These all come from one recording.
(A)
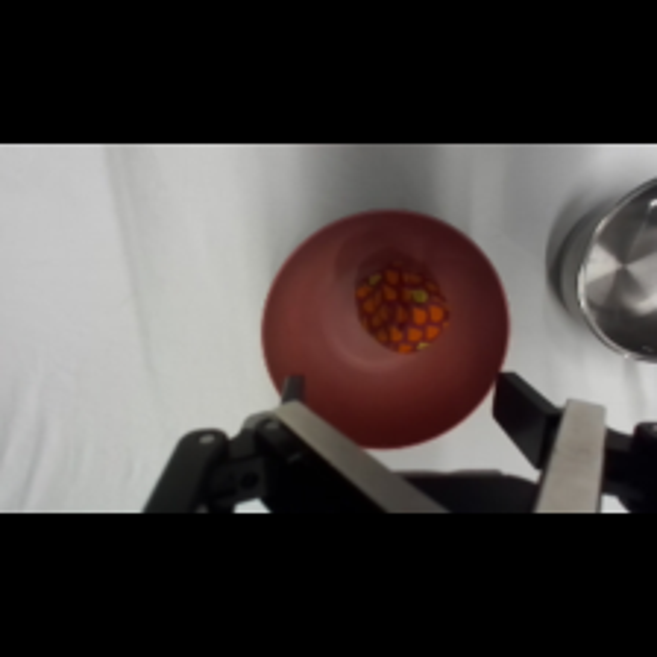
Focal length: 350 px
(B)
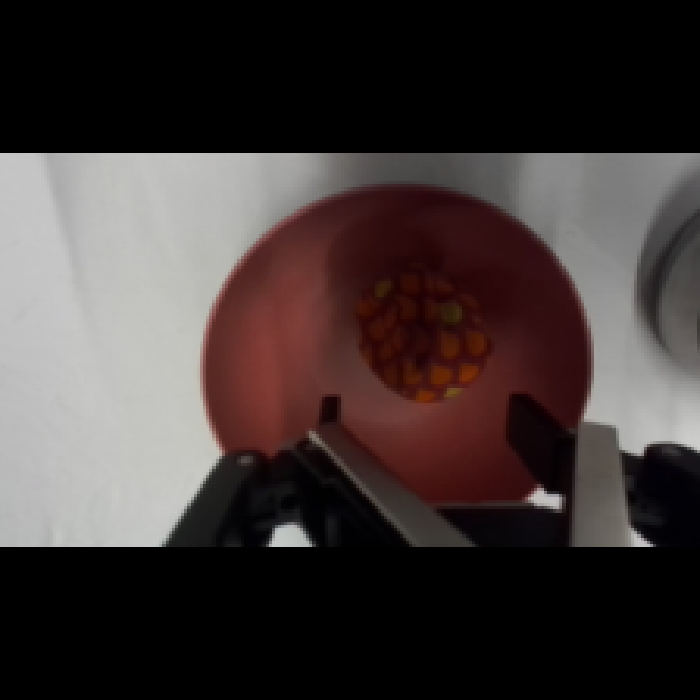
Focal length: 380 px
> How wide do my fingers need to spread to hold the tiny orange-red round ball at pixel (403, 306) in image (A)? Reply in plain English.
I'd put it at 6.5 cm.
